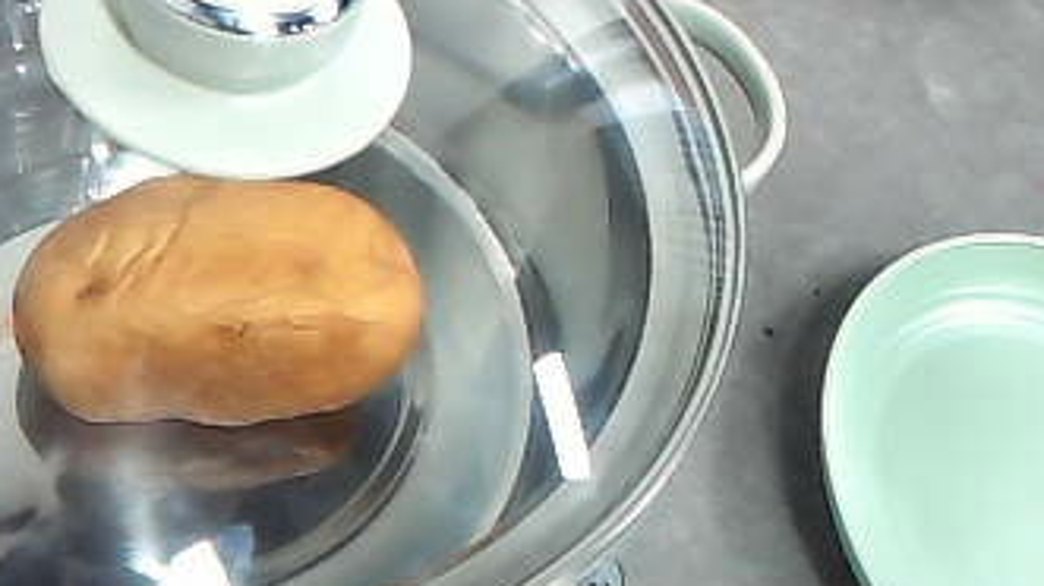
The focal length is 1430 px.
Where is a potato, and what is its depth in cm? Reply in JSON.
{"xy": [209, 300], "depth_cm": 32.7}
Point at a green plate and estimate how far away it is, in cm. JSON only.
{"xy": [1023, 385], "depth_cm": 52.5}
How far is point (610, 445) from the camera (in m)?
0.301
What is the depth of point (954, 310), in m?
0.530
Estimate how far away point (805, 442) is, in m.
0.480
